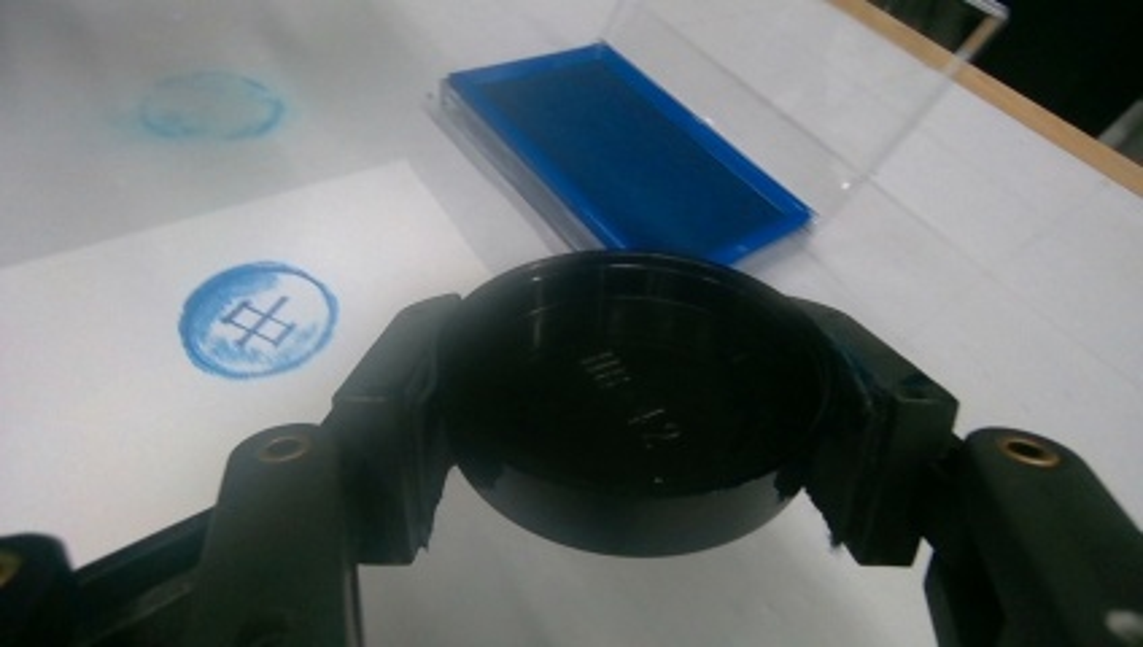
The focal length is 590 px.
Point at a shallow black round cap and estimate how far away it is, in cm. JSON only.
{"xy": [637, 376], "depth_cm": 10.7}
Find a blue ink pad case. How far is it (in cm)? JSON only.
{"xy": [615, 163], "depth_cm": 22.2}
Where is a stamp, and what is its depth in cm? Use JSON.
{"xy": [260, 314], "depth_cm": 17.1}
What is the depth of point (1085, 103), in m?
1.318
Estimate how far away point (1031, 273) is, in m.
0.253
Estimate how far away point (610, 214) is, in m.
0.203
